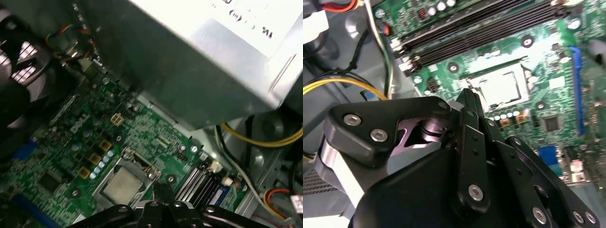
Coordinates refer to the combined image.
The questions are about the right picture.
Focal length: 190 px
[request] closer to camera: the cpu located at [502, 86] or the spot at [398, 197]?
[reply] the spot at [398, 197]
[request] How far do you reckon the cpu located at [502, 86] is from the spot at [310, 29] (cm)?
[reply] ~16.4 cm
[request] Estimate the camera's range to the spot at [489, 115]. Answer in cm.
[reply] ~22.1 cm
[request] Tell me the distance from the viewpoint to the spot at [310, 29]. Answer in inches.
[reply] ~4.6 in
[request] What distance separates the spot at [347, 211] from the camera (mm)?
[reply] ~114 mm
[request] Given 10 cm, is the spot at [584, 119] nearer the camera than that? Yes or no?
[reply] no
